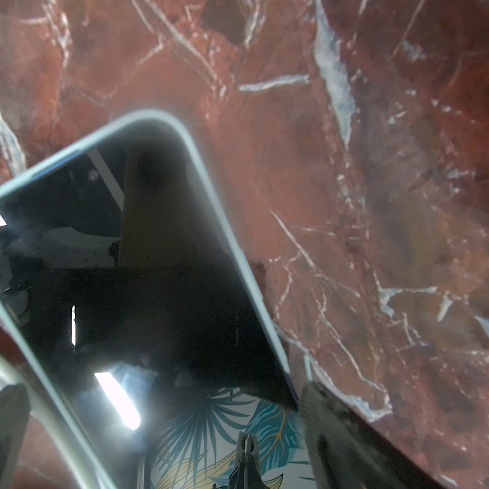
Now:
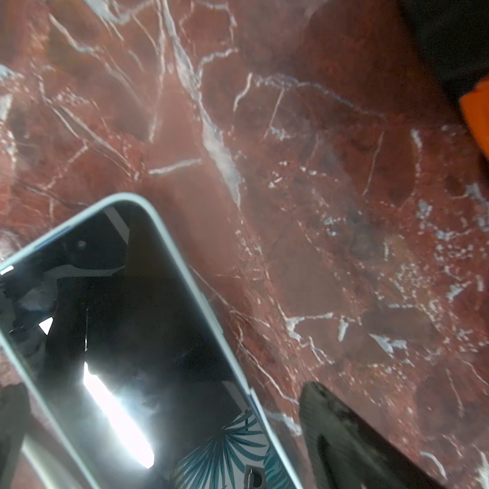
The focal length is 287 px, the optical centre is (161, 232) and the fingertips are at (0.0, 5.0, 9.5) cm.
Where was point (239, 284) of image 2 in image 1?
[331, 243]
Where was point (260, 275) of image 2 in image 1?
[359, 234]
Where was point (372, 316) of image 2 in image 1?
[483, 295]
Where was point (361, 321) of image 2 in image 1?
[468, 300]
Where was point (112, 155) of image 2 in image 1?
[194, 60]
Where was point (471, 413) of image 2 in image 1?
out of view
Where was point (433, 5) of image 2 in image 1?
out of view
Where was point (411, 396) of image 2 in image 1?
out of view
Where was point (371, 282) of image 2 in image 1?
out of view
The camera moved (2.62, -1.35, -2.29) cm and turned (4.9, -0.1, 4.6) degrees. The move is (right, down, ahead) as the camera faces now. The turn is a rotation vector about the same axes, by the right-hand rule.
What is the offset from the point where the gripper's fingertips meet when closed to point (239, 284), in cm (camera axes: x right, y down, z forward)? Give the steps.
Match in image 1: (331, 243)
Lens distortion: small
Corrected for the turn = (331, 243) rotated by (-4.9, 0.1, -4.6) degrees = (334, 254)
Parallax in x = 334 - 239 = 95 px
Pixels from centre = 334 - 161 = 173 px
Depth = (focal length · move right - pixels from centre · move ahead) / parallax = (287 · 2.62 - 173 · (-2.29)) / 95 = (751.94 - (-396.17)) / 95 = 1148.11 / 95 = 12.1 cm
Right of the camera = (x - centre x) · depth / focal length = (239 - 161) · 12.1 / 287 = 3.3 cm
Down from the camera = (y - centre y) · depth / focal length = (284 - 232) · 12.1 / 287 = 2.2 cm
From the fingertips = (right, down, depth) - fingertips = (3.3, 2.2, 12.1) - (0.0, 5.0, 9.5) = (3.3, -2.8, 2.6) cm
Between the fingers? no
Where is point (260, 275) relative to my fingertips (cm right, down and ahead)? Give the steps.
Match in image 1: (359, 234)
Lens distortion: small
Corrected for the turn = (359, 234) rotated by (-4.9, 0.1, -4.6) degrees = (361, 243)
Parallax in x = 361 - 260 = 101 px
Pixels from centre = 361 - 161 = 200 px
Depth = (focal length · move right - pixels from centre · move ahead) / parallax = (287 · 2.62 - 200 · (-2.29)) / 101 = (751.94 - (-458)) / 101 = 1209.94 / 101 = 12.0 cm
Right of the camera = (x - centre x) · depth / focal length = (260 - 161) · 12.0 / 287 = 4.1 cm
Down from the camera = (y - centre y) · depth / focal length = (275 - 232) · 12.0 / 287 = 1.8 cm
From the fingertips = (right, down, depth) - fingertips = (4.1, 1.8, 12.0) - (0.0, 5.0, 9.5) = (4.1, -3.2, 2.5) cm
Between the fingers? no
